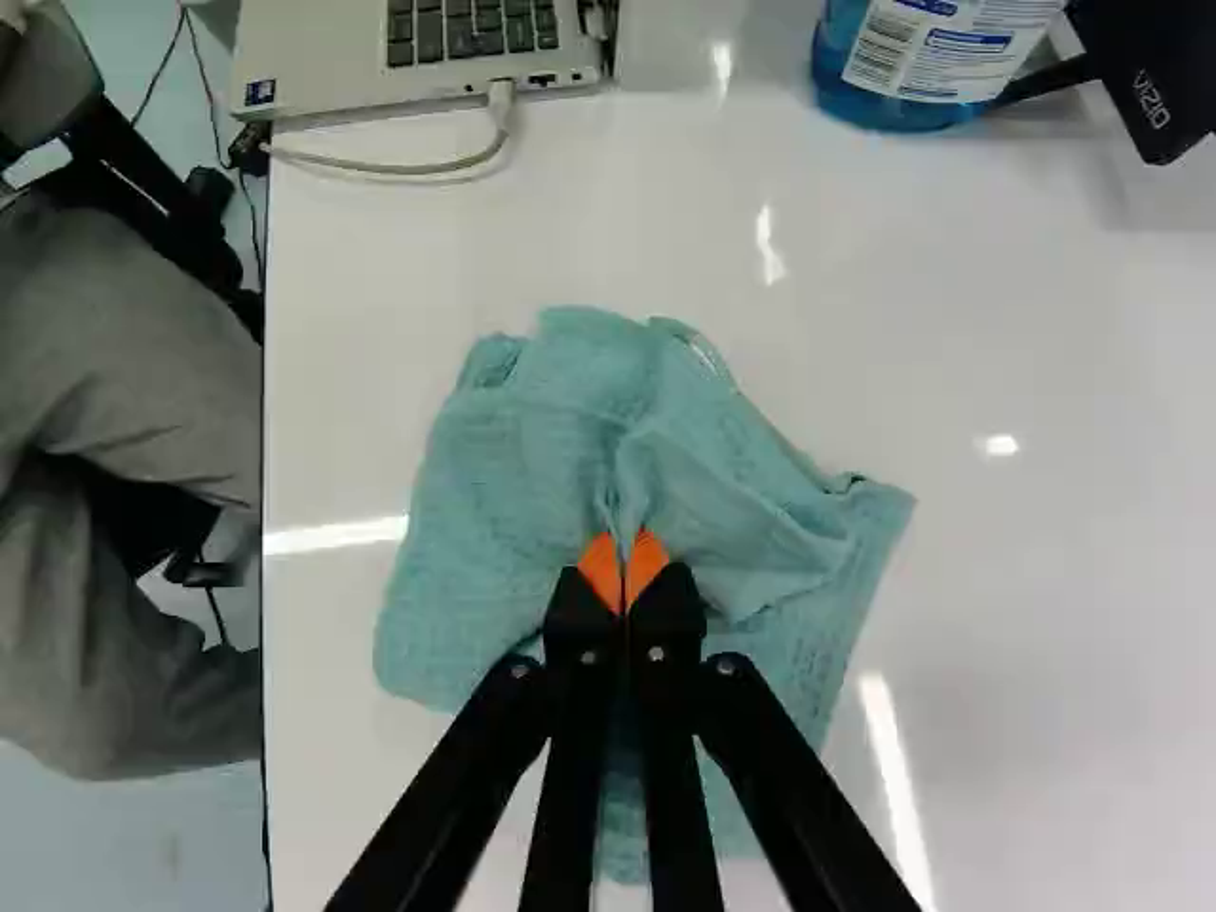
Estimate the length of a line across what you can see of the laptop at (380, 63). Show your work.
True size ≈ 22.2 cm
Endpoints: (234, 63), (614, 63)
Size in pixels = 614 - 234 = 380 px
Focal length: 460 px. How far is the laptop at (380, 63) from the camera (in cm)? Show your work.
Depth = focal length * true size / size in pixels = 460 * 22.2 / 380 = 26.9 cm
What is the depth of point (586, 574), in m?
0.144
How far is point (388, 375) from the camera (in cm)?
22.8
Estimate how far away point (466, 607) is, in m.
0.180
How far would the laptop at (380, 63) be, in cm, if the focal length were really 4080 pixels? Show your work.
Depth = focal length * true size / size in pixels = 4080 * 22.2 / 380 = 238.4 cm
